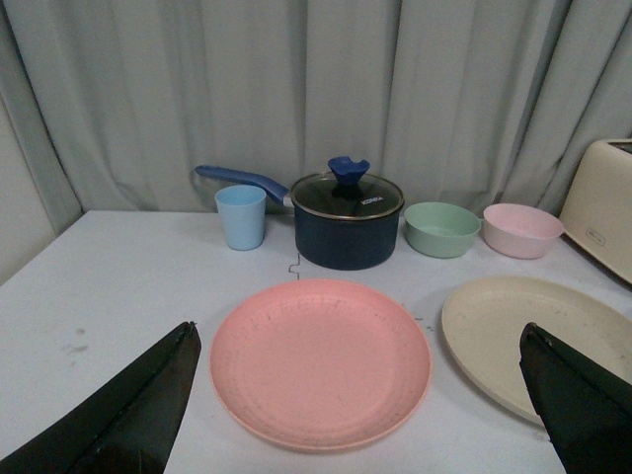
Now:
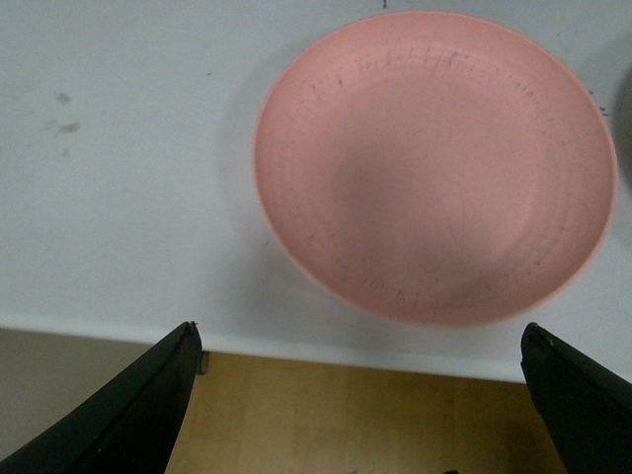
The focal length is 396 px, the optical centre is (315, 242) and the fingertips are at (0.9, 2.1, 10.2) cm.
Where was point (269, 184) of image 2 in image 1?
[218, 376]
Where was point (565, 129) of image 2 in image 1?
[405, 337]
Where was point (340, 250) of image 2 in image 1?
[264, 414]
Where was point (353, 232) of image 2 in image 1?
[273, 403]
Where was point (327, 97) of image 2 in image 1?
[260, 325]
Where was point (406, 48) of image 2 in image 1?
[309, 298]
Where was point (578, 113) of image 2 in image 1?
[409, 327]
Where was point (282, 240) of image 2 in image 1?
[228, 407]
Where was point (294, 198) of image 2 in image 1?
[235, 384]
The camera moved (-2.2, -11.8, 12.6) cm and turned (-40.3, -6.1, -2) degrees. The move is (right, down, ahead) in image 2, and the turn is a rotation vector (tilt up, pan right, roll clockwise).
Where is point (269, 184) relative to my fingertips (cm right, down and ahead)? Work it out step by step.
Same point in image 1: (218, 376)
Lens distortion: small
Corrected for the turn = (218, 376) rotated by (40.3, 6.1, 2) degrees = (262, 82)
Parallax in y = 82 − 184 = -102 px
Pixels from centre = 82 − 242 = -160 px
Depth = (focal length × move down − pixels from centre × move ahead) ÷ parallax = (396 × (-11.8) − (-160) × 12.6) ÷ (-102) = (-4672.8 − (-2016)) ÷ (-102) = -2656.8 ÷ (-102) = 26.0 cm
Right of the camera = (x − centre x) × depth ÷ focal length = (269 − 315) × 26.0 ÷ 396 = -3.0 cm
Down from the camera = (y − centre y) × depth ÷ focal length = (184 − 242) × 26.0 ÷ 396 = -3.8 cm
Offset = (right, down, depth) − fingertips = (-3.0, -3.8, 26.0) − (0.9, 2.1, 10.2) = (-3.9, -5.9, 15.8) cm
Between the fingers? no
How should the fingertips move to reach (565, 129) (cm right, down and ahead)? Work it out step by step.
Same point in image 1: (405, 337)
Lens distortion: small
Corrected for the turn = (405, 337) rotated by (40.3, 6.1, 2) degrees = (464, 45)
Parallax in x = 464 − 565 = -101 px
Pixels from centre = 464 − 315 = 149 px
Depth = (focal length × move right − pixels from centre × move ahead) ÷ parallax = (396 × (-2.2) − 149 × 12.6) ÷ (-101) = (-871.2 − 1877.4) ÷ (-101) = -2748.6 ÷ (-101) = 27.2 cm
Right of the camera ≈ 17.4 cm
Down from the camera ≈ -7.9 cm
Offset = (right, down, depth) − fingertips = (17.4, -7.9, 27.2) − (0.9, 2.1, 10.2) = (16.5, -10.0, 17.0) cm
Between the fingers? no
